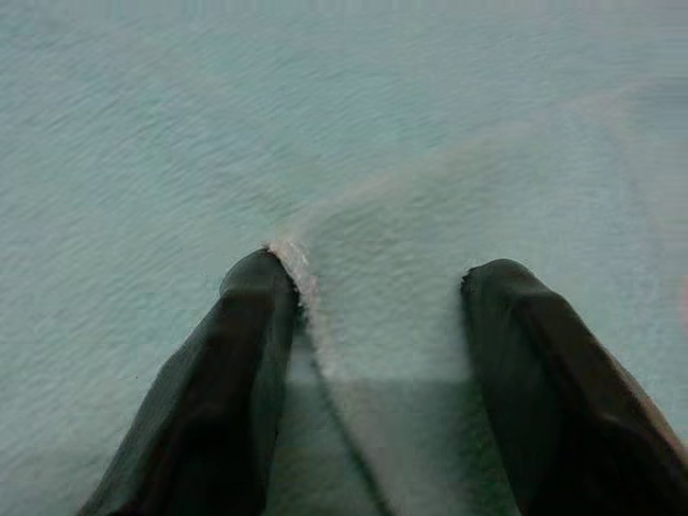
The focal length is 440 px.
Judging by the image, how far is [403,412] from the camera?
8.9 cm

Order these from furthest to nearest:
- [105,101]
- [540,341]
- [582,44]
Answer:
[582,44] → [105,101] → [540,341]

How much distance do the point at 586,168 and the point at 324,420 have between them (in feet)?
0.334

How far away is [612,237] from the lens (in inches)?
4.60

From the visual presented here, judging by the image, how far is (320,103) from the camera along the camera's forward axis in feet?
0.403

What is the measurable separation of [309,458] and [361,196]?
0.057 m

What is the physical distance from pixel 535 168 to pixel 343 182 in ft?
0.182

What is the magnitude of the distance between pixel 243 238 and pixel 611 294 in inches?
3.60

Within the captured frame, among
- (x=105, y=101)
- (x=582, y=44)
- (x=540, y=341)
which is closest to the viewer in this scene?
(x=540, y=341)

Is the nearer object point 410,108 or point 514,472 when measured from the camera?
point 514,472

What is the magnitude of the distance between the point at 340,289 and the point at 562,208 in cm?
6.5

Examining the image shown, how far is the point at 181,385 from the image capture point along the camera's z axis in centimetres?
6.0

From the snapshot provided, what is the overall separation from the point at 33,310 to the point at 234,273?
4.1 centimetres

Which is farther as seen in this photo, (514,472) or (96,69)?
(96,69)

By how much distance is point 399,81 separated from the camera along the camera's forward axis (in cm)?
13.3

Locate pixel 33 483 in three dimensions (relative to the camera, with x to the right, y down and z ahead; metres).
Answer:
(-0.054, 0.040, 0.077)

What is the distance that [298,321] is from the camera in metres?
0.093

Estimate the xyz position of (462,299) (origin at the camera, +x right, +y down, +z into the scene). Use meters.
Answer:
(0.028, 0.011, 0.103)

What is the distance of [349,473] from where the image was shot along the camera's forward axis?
0.083 m

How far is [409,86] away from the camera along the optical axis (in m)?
0.133

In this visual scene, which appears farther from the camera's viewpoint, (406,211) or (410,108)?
(410,108)

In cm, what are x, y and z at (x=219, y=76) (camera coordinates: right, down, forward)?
(-3.4, -4.9, 12.1)

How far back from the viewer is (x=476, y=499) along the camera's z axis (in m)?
0.085
